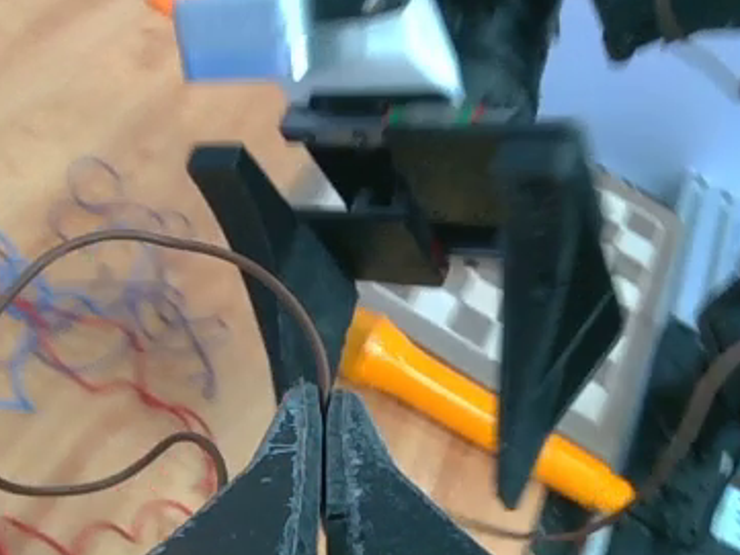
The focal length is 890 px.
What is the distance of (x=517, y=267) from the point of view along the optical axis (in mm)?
258

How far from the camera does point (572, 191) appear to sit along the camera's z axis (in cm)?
24.0

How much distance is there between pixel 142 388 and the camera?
1.785 feet

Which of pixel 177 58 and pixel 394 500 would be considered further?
pixel 177 58

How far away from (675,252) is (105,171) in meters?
0.478

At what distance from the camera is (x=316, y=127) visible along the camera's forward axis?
0.279m

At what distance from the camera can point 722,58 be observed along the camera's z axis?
81.2 cm

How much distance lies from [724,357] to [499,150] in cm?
39.8

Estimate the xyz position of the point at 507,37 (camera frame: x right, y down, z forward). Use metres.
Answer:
(0.045, -0.080, 0.300)

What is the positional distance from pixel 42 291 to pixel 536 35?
0.379 meters

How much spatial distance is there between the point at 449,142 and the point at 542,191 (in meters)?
0.033

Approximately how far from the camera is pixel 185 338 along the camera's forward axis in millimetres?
577

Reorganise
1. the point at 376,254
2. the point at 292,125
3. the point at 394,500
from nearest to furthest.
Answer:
the point at 394,500
the point at 292,125
the point at 376,254

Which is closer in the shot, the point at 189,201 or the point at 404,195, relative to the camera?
the point at 404,195

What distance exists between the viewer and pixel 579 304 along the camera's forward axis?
27.2 cm

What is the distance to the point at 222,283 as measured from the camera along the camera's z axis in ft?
2.018

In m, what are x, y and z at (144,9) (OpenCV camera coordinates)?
(-0.196, -0.232, 0.763)

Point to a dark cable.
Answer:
[5, 300]
